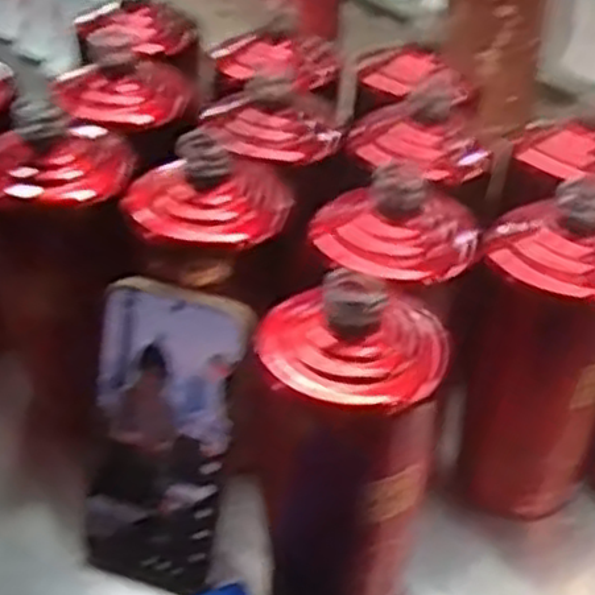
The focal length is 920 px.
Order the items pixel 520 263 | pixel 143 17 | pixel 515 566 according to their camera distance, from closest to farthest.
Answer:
1. pixel 520 263
2. pixel 515 566
3. pixel 143 17

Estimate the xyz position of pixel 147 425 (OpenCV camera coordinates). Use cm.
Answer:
(-7.5, 6.4, 46.1)

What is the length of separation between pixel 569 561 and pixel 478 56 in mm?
399

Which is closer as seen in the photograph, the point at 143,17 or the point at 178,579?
the point at 178,579

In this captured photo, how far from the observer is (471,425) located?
0.507 metres

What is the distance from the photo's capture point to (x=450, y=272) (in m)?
0.442

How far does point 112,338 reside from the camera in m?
0.461

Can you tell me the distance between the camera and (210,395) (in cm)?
45.2

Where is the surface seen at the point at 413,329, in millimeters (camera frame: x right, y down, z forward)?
(49, 13, 387)

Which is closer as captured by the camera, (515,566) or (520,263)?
(520,263)

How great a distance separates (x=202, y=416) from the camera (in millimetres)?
454

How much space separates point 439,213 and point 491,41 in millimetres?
319

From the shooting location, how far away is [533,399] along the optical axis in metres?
0.477

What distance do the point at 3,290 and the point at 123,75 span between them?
13.7cm

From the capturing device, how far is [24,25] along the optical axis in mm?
879

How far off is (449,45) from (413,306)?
1.294 ft

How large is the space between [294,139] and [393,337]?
6.81 inches

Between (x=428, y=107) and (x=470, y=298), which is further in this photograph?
(x=428, y=107)

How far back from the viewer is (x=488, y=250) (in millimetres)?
447

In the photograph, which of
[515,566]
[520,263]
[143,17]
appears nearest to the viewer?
[520,263]

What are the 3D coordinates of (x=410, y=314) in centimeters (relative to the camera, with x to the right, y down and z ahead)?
(4.8, 0.7, 39.2)

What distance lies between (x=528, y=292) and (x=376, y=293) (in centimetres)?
10.2

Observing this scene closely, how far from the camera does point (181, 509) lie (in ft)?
1.535
